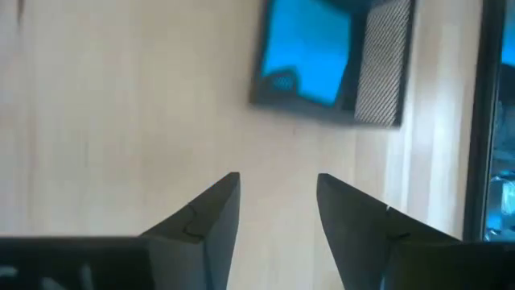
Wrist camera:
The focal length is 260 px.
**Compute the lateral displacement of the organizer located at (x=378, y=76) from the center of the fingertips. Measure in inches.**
right by 3 in

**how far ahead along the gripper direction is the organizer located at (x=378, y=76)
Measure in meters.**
0.12 m

